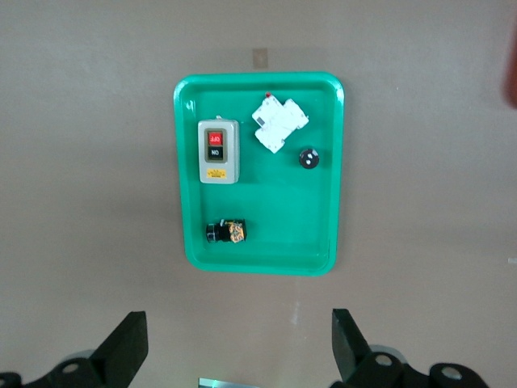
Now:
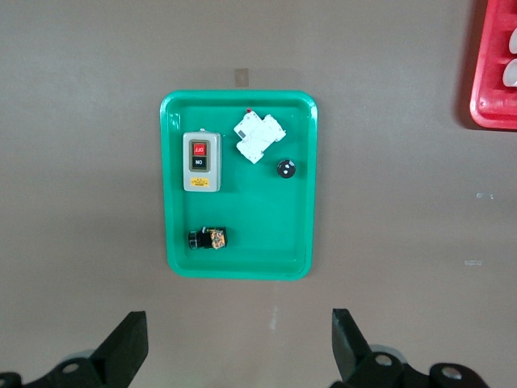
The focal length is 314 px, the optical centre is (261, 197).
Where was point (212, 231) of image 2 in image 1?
[231, 224]
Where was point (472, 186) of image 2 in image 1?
out of view
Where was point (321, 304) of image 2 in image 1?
[345, 299]
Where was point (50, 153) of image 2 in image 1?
[66, 143]
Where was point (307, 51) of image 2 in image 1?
[333, 26]
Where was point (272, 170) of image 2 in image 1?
[294, 160]
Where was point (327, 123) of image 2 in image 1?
[355, 107]
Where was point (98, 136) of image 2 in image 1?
[112, 125]
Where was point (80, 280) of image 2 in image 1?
[100, 271]
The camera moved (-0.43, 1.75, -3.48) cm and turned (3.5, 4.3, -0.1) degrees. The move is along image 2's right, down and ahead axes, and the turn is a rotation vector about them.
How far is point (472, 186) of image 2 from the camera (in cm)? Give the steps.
Match in image 1: out of view, so can't triangulate
Estimated depth ≈ 54.9 cm
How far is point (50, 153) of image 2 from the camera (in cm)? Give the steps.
Match in image 1: (66, 143)
Lens distortion: small
With the camera's turn undone = (66, 143) rotated by (-3.5, -4.3, 0.1) degrees = (34, 160)
Shift in x = 34 - 50 = -16 px
Pixels from centre = 34 - 261 = -227 px
Depth = (focal length × move right - pixels from centre × move ahead) / shift = (314 × (-0.43) - (-227) × (-3.48)) / (-16) = (-135.02 - 789.96) / (-16) = -924.98 / (-16) = 57.8 cm
